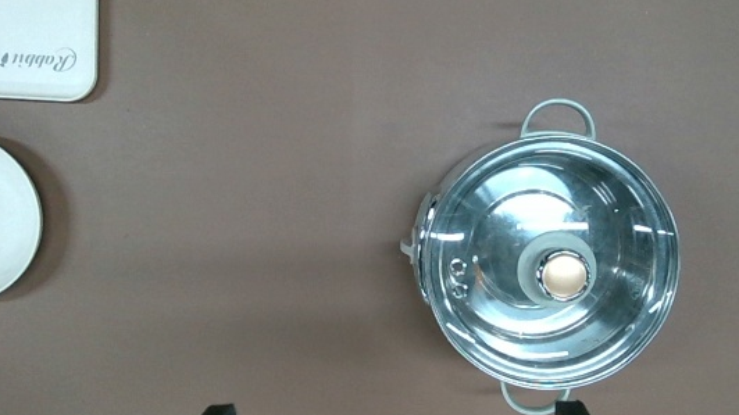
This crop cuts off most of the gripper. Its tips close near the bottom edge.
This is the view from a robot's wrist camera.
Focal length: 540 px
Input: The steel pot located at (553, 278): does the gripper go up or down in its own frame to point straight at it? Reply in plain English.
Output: It's down in the gripper's frame.
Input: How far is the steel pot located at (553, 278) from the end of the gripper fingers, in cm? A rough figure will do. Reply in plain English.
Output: Something like 31 centimeters.
